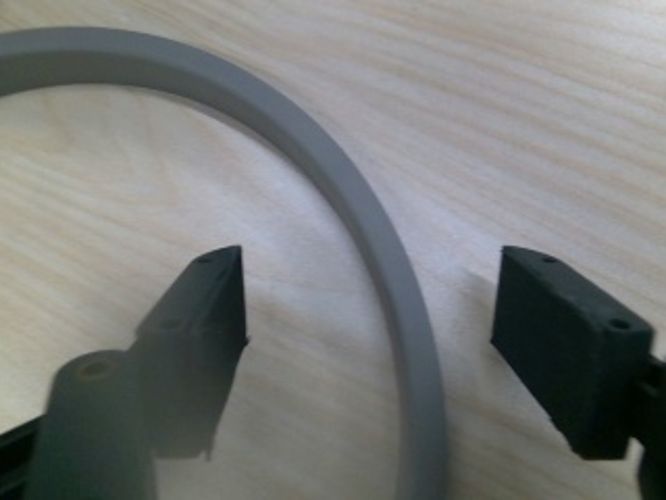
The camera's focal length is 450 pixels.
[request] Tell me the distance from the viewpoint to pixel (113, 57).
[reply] 5.2 inches
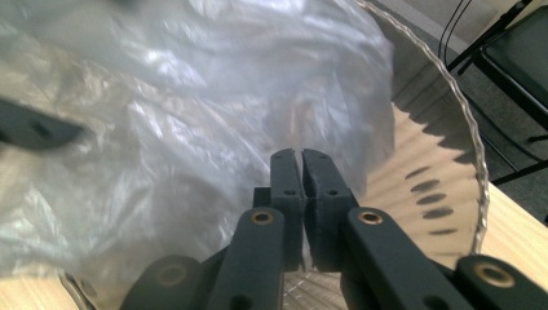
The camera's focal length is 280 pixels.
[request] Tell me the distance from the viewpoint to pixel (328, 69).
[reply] 7.2 inches
